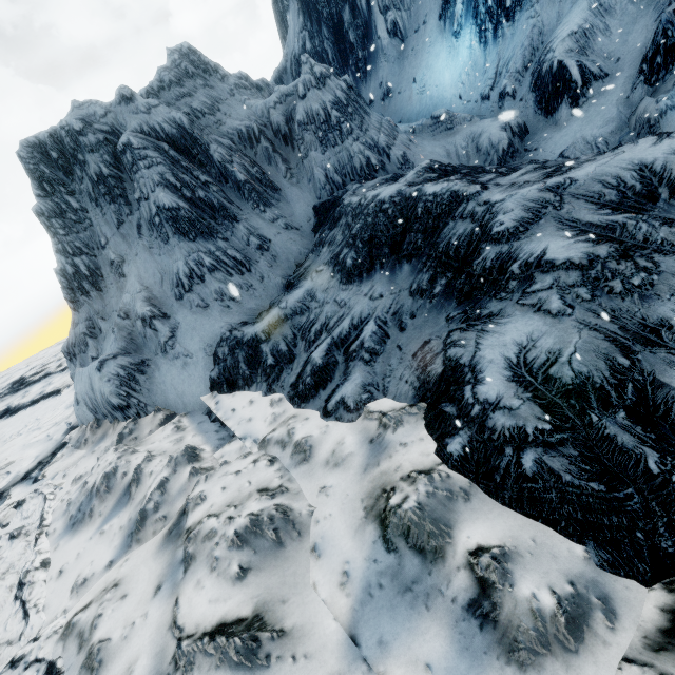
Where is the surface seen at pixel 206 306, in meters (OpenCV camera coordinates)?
(-5.50, -1.30, 14.13)

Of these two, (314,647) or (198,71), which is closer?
(314,647)

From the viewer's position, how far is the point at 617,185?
6.89m

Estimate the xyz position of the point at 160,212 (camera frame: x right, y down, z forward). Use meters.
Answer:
(-7.48, -5.29, 14.28)

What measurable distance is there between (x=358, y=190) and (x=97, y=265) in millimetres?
12545

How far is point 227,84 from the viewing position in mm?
19031

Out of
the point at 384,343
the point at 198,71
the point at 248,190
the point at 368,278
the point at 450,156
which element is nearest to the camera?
the point at 384,343

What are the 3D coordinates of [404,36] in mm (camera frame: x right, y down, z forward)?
(4530, -20367, 22828)

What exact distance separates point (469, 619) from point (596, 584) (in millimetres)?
1636

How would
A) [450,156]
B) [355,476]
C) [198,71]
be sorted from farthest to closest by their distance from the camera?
[198,71] > [450,156] > [355,476]

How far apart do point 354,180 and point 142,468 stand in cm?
1435

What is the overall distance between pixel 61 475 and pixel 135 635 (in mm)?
8757

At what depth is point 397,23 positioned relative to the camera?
2273cm

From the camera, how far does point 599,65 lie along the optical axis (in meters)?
13.4

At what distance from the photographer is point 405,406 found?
729 cm

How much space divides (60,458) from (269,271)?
10.9 meters

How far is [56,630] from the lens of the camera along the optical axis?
6867 millimetres

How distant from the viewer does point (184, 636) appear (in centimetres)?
528

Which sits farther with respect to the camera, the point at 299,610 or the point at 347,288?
the point at 347,288

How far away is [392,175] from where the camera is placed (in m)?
14.7

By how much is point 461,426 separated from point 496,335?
182cm

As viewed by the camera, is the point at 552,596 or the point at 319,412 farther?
the point at 319,412

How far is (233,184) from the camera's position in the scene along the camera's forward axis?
15586 millimetres
